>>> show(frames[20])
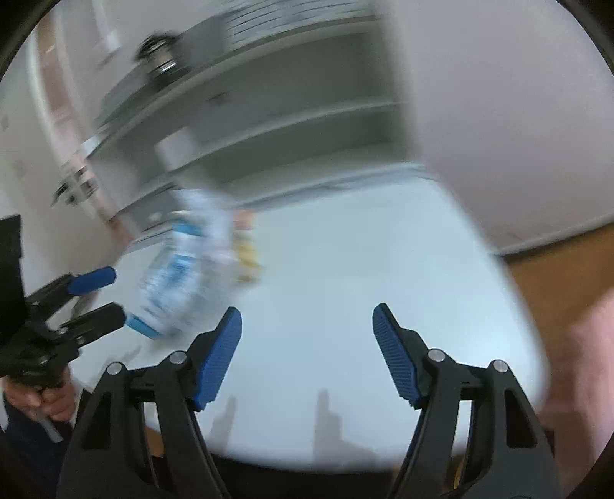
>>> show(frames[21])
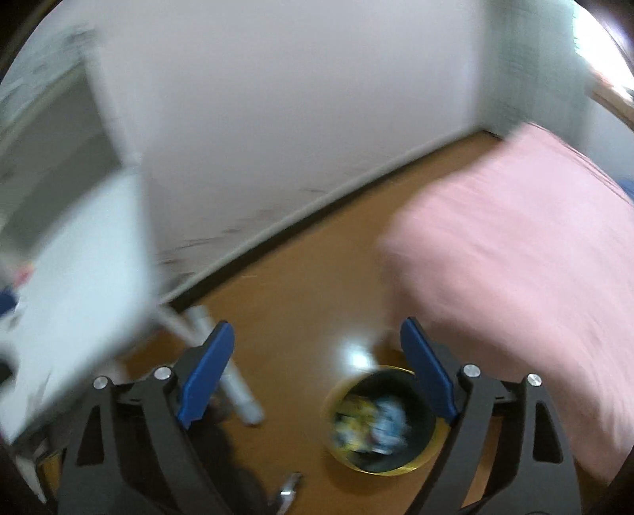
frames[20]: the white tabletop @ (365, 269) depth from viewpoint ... 25.9 cm
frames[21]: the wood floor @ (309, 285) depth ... 91.0 cm
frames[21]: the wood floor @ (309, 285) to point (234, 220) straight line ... 37.0 cm
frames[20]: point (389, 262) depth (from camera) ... 25.5 cm
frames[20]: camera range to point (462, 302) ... 18.9 cm
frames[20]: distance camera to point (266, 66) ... 39.9 cm
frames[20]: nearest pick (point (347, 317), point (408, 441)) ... point (408, 441)
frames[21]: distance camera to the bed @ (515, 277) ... 35.7 cm
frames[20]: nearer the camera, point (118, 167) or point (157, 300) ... point (157, 300)
